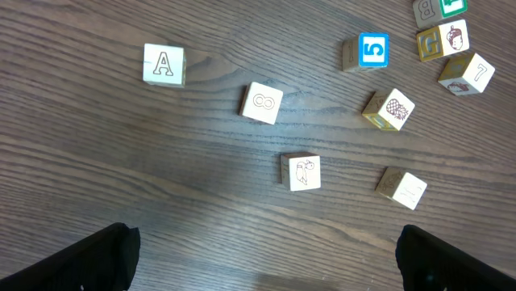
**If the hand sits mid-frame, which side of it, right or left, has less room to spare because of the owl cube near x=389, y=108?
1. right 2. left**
1.

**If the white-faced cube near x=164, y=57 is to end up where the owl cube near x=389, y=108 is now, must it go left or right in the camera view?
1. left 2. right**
2.

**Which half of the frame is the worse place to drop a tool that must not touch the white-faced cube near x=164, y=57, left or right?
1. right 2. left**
2.

